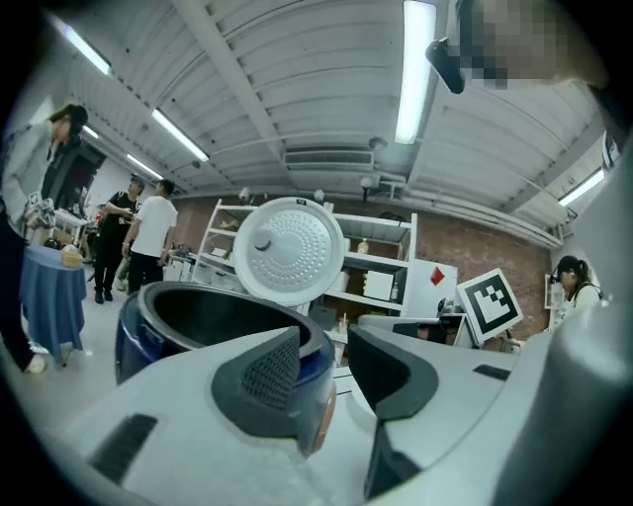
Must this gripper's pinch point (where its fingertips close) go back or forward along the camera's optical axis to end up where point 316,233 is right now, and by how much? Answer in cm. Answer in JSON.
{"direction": "forward", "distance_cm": 24.6}

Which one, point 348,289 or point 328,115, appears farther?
point 348,289

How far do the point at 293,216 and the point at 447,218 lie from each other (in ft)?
8.636

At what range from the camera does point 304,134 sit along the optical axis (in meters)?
1.486

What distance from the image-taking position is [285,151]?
2003 mm

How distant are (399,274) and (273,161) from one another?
8.667ft

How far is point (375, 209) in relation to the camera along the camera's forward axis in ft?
7.310

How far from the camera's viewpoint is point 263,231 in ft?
1.161

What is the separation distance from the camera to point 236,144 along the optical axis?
1.966 m

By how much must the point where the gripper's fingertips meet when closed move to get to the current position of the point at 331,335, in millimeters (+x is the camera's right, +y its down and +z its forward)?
(81, 747, 1228)

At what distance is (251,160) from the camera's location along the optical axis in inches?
92.66

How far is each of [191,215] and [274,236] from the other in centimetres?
467.1

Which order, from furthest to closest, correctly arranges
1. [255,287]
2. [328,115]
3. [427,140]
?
[328,115] > [427,140] > [255,287]

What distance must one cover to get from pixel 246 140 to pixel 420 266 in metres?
2.935

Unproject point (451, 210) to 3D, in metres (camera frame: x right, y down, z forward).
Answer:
(1.902, -0.622, 1.765)

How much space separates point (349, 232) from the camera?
80.63 inches

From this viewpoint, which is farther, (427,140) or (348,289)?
(348,289)

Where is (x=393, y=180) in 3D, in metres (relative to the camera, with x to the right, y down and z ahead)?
(0.981, -1.014, 1.854)

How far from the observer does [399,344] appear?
7.2 cm

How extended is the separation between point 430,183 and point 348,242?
171.7cm

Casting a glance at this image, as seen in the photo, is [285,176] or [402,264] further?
[285,176]

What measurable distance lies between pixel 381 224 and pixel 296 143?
166.9 centimetres

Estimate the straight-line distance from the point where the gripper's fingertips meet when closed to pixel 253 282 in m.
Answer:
0.263

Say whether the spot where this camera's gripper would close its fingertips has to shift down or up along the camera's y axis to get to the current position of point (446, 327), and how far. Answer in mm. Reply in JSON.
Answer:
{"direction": "down", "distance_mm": 29}

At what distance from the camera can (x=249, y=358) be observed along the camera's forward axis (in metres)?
0.063

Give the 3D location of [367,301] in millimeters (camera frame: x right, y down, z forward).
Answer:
(426, 466, 1352)

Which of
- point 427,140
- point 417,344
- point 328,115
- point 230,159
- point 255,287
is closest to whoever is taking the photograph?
point 417,344
